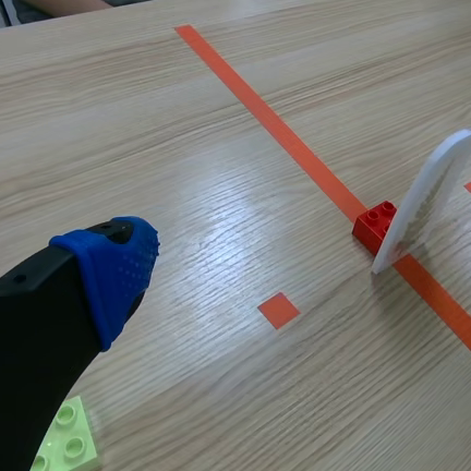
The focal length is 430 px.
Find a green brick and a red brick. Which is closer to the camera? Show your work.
Green brick: at (67, 444), depth ≈ 20.9 cm
Red brick: at (376, 224), depth ≈ 30.7 cm
Compare the depths: 20.9 < 30.7
Closer to the camera: green brick
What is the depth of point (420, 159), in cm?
38.6
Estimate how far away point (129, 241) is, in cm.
9.7
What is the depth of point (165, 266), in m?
0.285
